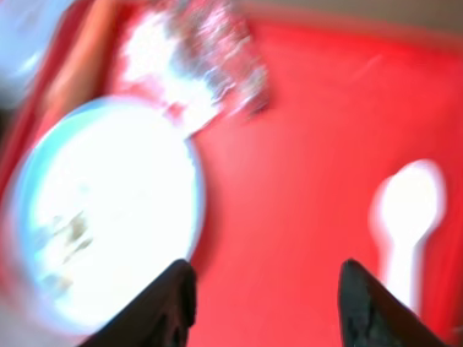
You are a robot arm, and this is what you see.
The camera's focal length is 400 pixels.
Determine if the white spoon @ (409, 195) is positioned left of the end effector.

no

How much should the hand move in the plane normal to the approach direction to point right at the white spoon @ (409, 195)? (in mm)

105 mm right and 93 mm down

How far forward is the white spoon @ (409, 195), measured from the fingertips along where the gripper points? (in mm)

176 mm

